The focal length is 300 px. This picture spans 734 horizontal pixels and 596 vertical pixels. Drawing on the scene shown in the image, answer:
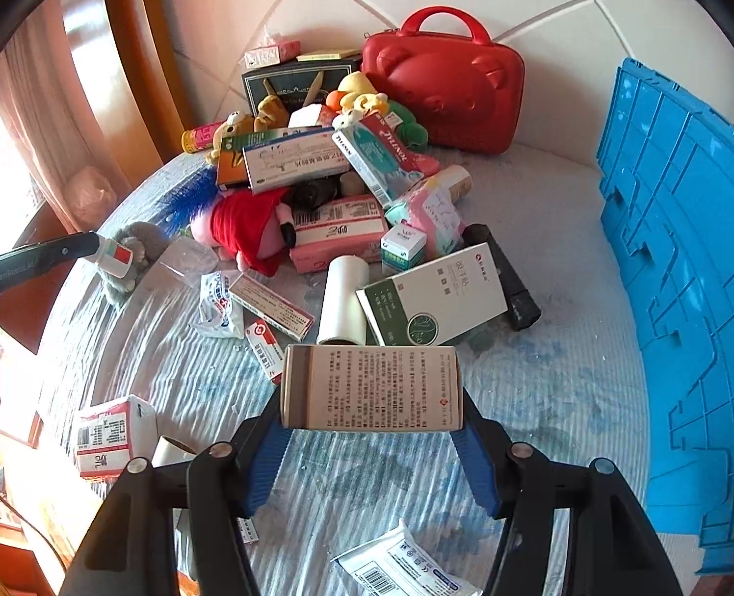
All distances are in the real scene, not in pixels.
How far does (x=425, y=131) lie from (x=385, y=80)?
138 mm

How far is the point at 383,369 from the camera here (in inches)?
3.81

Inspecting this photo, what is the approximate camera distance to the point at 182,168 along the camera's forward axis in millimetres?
598

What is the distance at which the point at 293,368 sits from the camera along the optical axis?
9.8 centimetres

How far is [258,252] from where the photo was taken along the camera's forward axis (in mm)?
331

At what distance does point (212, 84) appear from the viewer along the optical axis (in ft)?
2.052

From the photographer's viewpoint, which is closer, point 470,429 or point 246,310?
point 470,429

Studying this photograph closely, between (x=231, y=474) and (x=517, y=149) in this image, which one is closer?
(x=231, y=474)

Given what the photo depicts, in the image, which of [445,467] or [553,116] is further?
[553,116]

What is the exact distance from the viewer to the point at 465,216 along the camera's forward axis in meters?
0.413

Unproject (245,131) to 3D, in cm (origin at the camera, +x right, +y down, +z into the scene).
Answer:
(-24.1, -33.6, 50.2)

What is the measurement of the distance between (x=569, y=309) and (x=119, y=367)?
595 millimetres

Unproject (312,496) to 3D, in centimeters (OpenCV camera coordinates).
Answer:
(-4.8, 17.4, 22.2)

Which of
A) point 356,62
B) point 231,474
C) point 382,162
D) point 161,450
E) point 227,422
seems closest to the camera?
point 231,474

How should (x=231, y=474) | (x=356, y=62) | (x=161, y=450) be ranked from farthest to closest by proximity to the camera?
(x=356, y=62), (x=161, y=450), (x=231, y=474)

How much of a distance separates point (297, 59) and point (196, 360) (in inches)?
24.14

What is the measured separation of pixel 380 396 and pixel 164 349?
0.342 metres

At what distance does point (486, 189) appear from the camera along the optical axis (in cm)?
45.2

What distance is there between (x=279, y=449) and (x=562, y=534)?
28.7cm

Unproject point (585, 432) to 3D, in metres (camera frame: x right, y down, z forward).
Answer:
(0.227, 0.136, 0.229)

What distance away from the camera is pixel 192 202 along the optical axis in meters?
0.316

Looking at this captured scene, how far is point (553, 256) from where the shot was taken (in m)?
0.365

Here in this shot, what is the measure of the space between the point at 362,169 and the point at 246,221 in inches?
5.62
